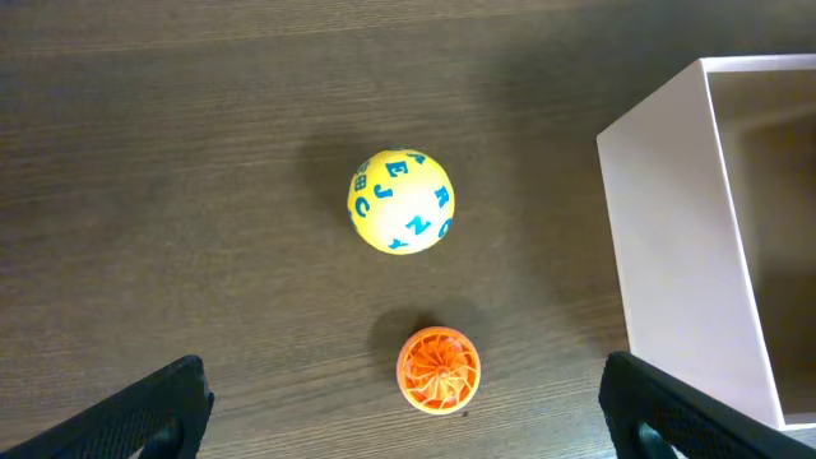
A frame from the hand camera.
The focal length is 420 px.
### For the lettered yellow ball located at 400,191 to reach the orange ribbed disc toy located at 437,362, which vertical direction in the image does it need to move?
down

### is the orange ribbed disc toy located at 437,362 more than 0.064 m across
nope

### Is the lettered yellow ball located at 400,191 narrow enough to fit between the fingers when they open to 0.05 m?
nope

